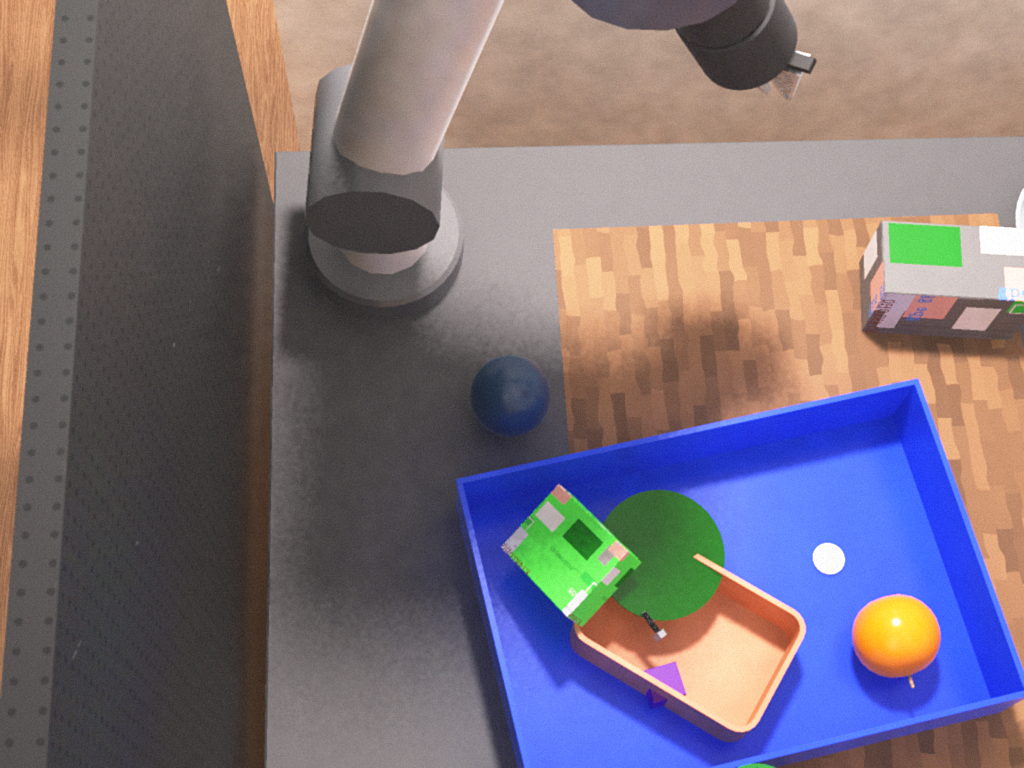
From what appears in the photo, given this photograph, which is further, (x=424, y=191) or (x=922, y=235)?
(x=922, y=235)

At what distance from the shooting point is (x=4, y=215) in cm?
206.2

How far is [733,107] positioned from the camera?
5.686ft

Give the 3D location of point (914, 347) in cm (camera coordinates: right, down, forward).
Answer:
(34.7, -3.1, 134.1)

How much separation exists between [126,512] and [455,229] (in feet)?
1.991

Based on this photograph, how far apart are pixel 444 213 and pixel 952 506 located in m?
0.485

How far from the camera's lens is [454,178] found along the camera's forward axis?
4.558 feet

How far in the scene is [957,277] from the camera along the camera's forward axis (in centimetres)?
127.8

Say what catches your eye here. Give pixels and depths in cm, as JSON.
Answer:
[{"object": "ball", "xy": [510, 395], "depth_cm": 124.4}, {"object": "box", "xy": [943, 280], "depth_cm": 127.7}]

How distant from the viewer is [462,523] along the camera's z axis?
1.238 m

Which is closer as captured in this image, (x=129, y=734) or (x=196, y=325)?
(x=129, y=734)

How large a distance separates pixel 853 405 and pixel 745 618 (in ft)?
0.633

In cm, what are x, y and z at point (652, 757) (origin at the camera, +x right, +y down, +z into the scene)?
(10.9, 28.8, 120.2)

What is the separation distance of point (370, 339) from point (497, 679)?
1.023ft

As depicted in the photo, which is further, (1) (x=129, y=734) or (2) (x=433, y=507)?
(2) (x=433, y=507)

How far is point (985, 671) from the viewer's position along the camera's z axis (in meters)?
1.226

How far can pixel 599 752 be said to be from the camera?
1.202 meters

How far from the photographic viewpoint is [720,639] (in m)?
1.235
